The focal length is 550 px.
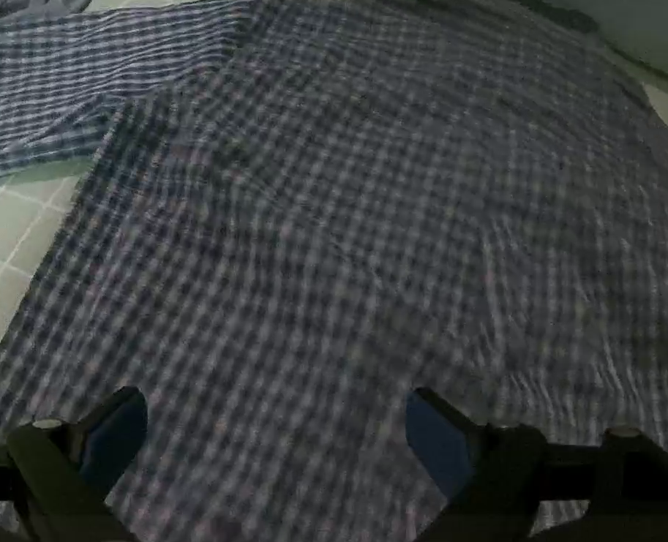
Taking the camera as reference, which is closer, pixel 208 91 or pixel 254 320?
pixel 254 320

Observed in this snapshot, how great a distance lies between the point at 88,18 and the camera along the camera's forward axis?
0.348 meters

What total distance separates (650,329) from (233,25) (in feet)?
1.121

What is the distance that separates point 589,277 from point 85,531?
286 mm

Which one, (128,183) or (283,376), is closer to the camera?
(283,376)

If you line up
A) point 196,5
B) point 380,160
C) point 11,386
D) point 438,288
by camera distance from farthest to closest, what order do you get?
point 196,5
point 380,160
point 438,288
point 11,386

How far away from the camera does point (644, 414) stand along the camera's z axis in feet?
0.817

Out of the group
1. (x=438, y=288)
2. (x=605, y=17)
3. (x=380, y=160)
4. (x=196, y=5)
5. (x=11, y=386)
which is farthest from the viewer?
(x=605, y=17)

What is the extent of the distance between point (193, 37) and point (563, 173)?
266 mm

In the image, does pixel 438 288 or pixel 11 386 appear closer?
pixel 11 386

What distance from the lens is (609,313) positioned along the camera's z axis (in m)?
0.275

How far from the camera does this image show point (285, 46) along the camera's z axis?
357 millimetres

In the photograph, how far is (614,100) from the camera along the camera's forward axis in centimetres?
38.8

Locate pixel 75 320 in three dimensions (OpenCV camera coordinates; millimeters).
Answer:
(-118, 24, 231)

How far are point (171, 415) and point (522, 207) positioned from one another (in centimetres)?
21.9

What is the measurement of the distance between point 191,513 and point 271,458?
0.129 feet

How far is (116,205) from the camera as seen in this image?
0.266 meters

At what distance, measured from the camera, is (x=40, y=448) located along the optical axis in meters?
0.082

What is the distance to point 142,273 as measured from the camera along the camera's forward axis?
0.817ft

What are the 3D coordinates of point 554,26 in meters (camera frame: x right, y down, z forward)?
(0.201, -0.213, 0.423)

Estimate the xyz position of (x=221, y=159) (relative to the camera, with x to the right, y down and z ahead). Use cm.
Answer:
(-6.2, -6.2, 29.3)

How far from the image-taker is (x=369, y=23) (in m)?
0.389
